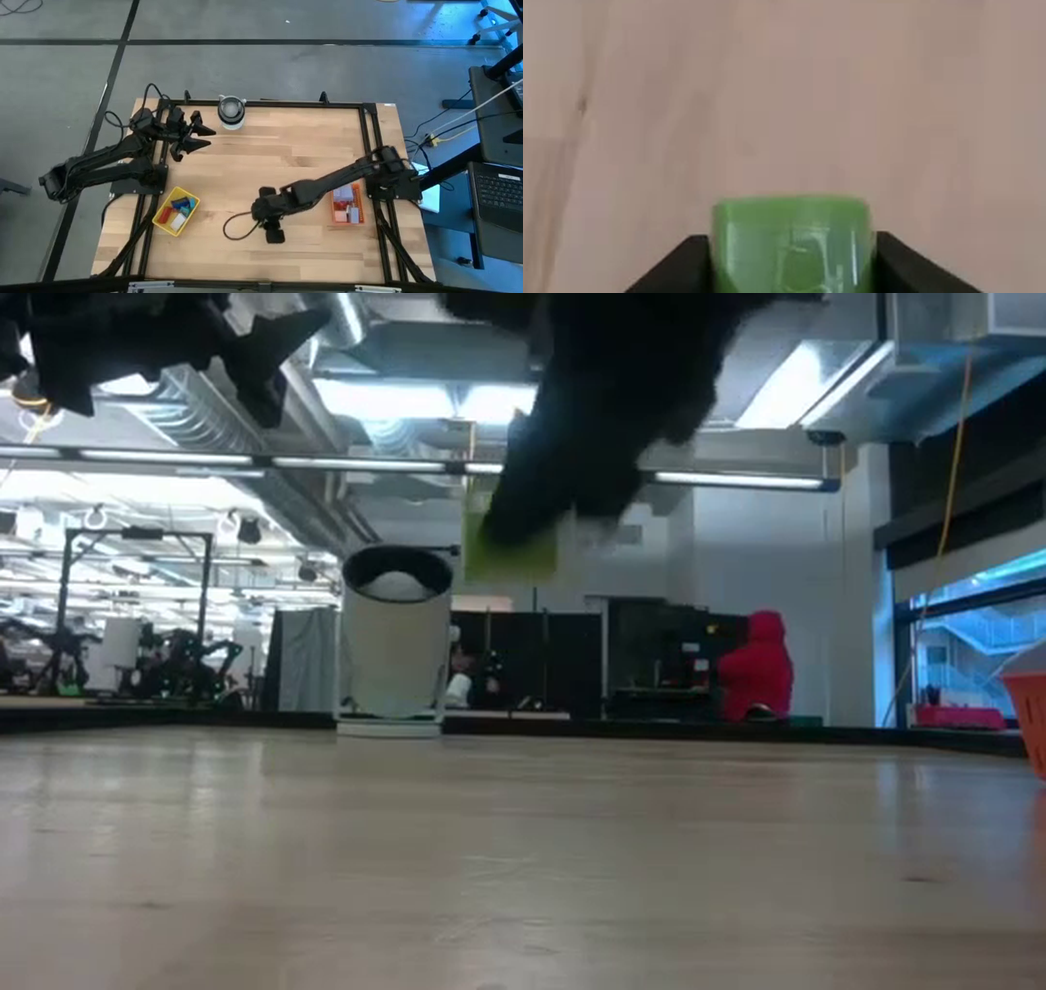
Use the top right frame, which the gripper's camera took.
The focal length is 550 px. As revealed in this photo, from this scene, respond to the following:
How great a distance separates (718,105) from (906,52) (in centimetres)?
6.8

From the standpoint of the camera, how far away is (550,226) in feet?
0.619

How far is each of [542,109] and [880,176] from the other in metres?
0.127

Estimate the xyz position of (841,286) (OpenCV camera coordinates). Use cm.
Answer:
(0.9, 2.2, 8.4)

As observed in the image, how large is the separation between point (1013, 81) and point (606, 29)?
5.79 inches

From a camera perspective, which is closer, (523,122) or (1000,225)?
(1000,225)

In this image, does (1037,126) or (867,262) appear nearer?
(867,262)

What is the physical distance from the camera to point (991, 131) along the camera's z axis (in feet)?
0.605

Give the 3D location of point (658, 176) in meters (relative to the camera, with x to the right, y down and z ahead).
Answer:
(-0.045, 0.011, 0.190)

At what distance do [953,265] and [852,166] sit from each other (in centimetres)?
4.5

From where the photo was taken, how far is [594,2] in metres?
0.208

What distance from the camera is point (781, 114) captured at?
0.191 m

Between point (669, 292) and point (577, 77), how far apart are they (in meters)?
0.147

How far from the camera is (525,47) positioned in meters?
0.206

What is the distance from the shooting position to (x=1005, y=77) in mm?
188

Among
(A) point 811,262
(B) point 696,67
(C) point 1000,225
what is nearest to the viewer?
(A) point 811,262

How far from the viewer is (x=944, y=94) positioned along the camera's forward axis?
0.619 ft

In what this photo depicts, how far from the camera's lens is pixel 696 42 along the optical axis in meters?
0.200

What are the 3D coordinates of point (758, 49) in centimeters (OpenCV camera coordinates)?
(-1.0, -3.5, 19.8)

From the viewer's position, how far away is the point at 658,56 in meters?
0.201

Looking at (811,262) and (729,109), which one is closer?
(811,262)

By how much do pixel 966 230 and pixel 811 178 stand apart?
0.052 metres

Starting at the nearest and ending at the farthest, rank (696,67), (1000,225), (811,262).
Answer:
1. (811,262)
2. (1000,225)
3. (696,67)
